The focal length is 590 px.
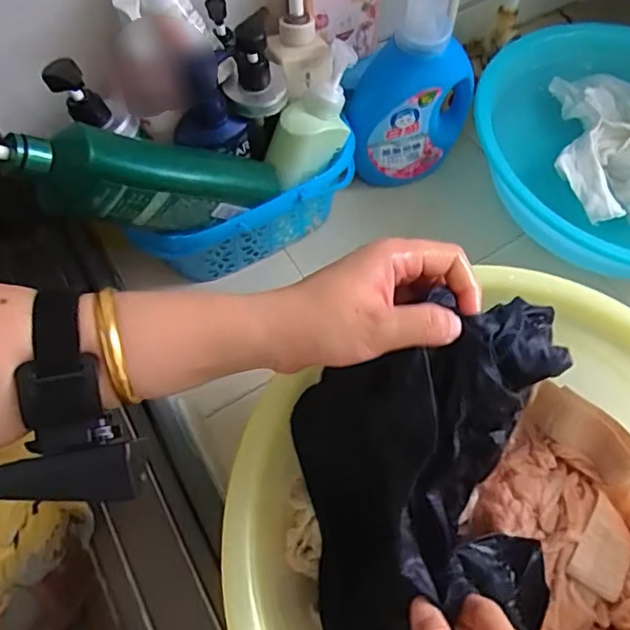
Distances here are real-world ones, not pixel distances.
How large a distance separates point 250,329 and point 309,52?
369 millimetres

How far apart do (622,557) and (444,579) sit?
17.6 centimetres

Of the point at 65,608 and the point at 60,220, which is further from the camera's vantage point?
the point at 65,608

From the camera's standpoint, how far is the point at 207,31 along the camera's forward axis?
51.2 cm

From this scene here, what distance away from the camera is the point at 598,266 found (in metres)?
0.630

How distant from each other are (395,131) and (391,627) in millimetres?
462

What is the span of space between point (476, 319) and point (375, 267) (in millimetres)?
64

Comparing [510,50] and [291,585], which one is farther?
[510,50]

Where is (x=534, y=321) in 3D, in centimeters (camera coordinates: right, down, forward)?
(13.6, 0.2, 35.5)

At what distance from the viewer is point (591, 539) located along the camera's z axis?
47.9 cm

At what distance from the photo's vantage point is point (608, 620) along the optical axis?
469 millimetres

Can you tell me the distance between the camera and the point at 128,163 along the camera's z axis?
1.517ft

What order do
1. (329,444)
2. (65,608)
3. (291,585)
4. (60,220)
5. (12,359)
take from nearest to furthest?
(12,359), (329,444), (291,585), (60,220), (65,608)

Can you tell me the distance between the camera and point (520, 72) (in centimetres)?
69.2

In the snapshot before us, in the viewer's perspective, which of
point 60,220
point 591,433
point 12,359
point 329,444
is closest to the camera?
point 12,359

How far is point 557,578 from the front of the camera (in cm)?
47.6

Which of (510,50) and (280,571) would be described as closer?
(280,571)

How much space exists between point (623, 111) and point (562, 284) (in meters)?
0.372

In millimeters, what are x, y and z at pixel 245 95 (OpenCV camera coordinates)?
(-64, -208, 532)

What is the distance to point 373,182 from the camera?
0.703 m

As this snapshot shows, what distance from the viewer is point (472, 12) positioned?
30.13 inches

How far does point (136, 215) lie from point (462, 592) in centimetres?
37.1

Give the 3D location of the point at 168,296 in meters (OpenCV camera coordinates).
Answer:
(-0.075, -0.012, 0.312)
